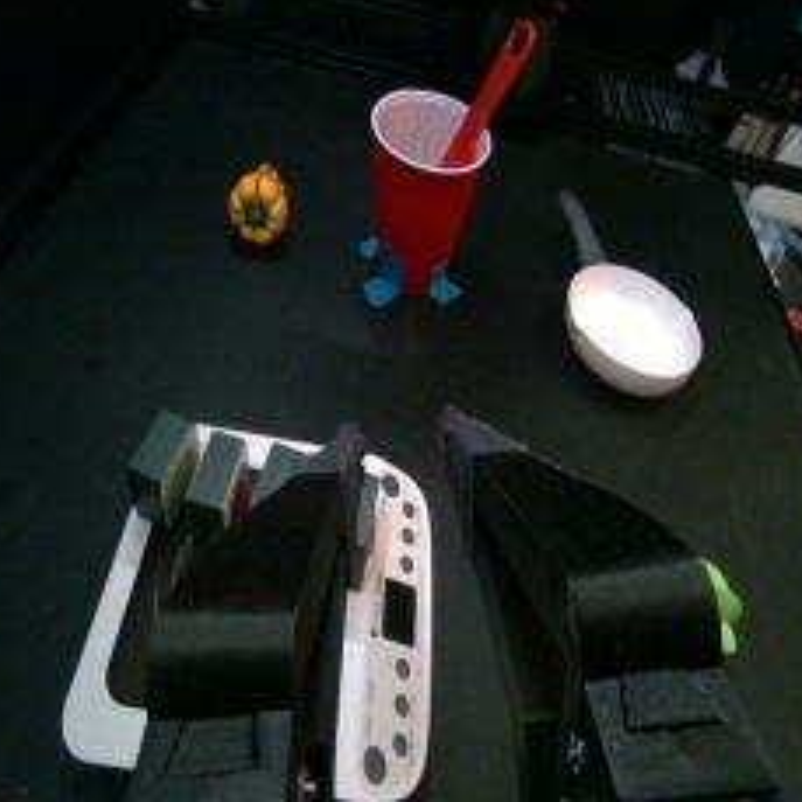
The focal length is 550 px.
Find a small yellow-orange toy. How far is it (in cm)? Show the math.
Position in the image: (260, 208)
Edges: (231, 222), (284, 195)
Span in pixels = √((284 − 231)² + (222 − 195)²) = 59 px
Real span ≈ 5.3 cm
Depth = focal length × real span / span in pixels = 550 × 5.3 / 59 = 49.4 cm
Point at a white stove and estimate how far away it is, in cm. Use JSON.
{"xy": [404, 663], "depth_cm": 30.0}
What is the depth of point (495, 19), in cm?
68.1
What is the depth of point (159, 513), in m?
0.305
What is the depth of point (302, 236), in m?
0.533
